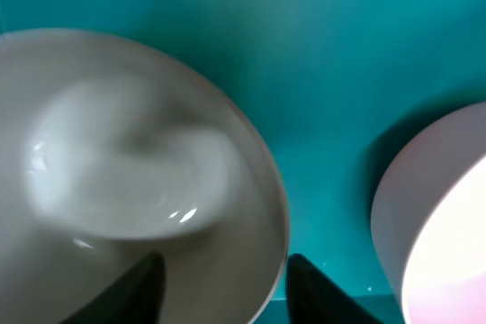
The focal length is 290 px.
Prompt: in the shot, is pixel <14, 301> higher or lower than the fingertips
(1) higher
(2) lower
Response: 2

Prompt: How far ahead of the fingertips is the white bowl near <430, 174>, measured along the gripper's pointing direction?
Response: 18 millimeters

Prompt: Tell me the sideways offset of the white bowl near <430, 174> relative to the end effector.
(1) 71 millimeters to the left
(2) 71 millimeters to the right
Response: 2

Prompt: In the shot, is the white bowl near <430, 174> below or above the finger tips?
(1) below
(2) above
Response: 2

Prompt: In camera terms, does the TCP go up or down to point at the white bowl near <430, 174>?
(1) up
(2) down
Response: 1

